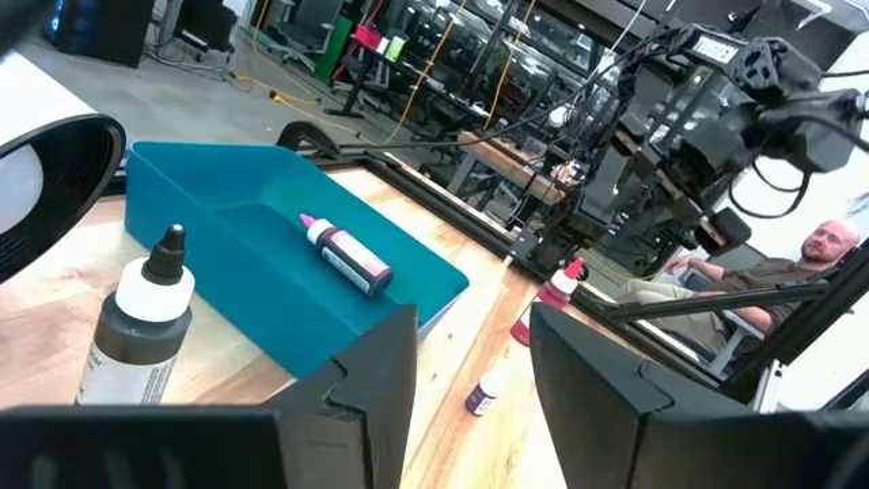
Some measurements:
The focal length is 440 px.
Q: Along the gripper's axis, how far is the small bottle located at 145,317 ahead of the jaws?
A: About 61 mm.
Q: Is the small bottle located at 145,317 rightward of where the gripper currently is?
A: No.
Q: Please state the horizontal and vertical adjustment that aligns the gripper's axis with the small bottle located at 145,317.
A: Left by 129 mm / down by 31 mm.
